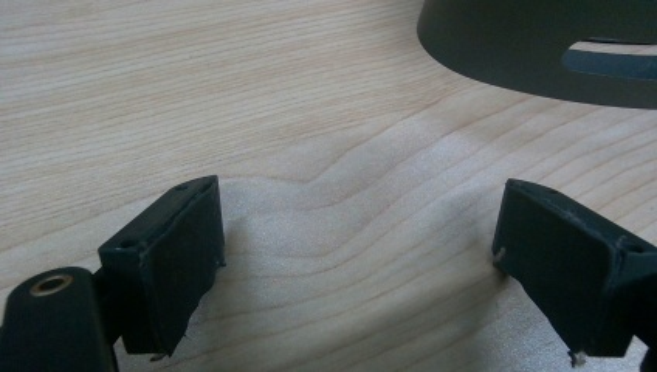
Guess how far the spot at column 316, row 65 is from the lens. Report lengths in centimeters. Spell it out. Seventeen centimetres
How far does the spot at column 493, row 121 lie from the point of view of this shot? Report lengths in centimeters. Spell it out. Sixteen centimetres
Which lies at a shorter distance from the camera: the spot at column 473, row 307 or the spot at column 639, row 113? The spot at column 473, row 307
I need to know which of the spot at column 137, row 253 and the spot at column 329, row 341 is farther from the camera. The spot at column 329, row 341
